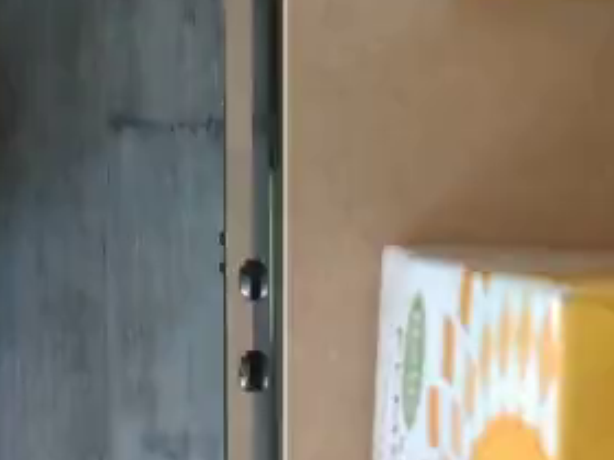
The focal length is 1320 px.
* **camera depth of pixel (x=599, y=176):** 24.9 centimetres.
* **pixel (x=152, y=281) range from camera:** 97.2 centimetres.
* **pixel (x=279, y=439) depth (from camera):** 25.5 centimetres.
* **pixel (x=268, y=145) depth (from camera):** 28.1 centimetres.
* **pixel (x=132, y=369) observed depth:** 97.1 centimetres.
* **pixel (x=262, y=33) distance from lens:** 29.6 centimetres.
